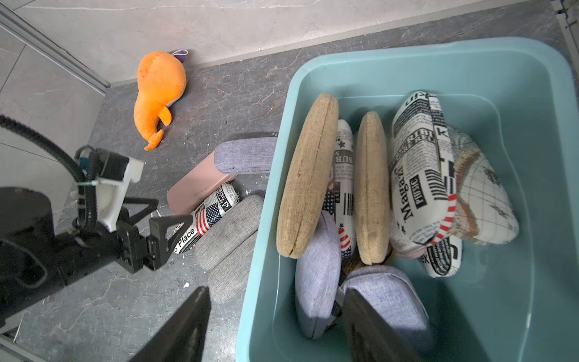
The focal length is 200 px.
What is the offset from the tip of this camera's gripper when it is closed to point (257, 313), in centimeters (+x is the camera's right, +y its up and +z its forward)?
(-1.9, -6.0, 8.7)

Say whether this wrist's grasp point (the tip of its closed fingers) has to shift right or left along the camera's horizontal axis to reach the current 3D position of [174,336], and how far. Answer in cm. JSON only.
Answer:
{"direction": "left", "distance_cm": 3.4}

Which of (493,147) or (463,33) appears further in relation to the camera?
(463,33)

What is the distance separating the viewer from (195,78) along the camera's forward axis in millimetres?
562

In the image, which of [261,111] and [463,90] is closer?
[463,90]

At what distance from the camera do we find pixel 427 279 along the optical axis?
27.8 centimetres

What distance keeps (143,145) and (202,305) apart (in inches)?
23.33

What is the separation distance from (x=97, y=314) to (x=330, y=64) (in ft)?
2.090

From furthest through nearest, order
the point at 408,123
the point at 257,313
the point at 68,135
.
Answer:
the point at 68,135 → the point at 408,123 → the point at 257,313

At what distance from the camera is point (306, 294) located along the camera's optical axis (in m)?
0.215

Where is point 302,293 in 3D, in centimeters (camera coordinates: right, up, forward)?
(2.6, -11.5, 22.2)

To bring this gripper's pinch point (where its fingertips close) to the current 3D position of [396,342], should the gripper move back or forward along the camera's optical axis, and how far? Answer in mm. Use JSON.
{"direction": "back", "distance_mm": 33}

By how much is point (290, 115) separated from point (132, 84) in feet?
2.234

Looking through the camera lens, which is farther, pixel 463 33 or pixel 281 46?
pixel 281 46

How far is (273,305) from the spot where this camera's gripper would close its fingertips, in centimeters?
13.7

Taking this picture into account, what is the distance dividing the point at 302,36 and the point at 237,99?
0.210 meters

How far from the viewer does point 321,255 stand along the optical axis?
0.614 ft

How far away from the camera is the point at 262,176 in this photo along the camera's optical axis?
413 millimetres

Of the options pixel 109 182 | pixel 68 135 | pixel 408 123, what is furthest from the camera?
pixel 68 135

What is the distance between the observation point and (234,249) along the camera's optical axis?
358 millimetres

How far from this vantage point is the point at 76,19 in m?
0.522

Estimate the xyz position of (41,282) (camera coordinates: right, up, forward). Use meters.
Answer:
(-0.224, -0.089, 0.191)

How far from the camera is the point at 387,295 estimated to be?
187 millimetres

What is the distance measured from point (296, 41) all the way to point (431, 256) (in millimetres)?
492

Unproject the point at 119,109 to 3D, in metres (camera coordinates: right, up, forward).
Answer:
(-0.502, 0.212, 0.639)

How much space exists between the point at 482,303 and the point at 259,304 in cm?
21.8

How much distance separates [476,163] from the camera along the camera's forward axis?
19.9 cm
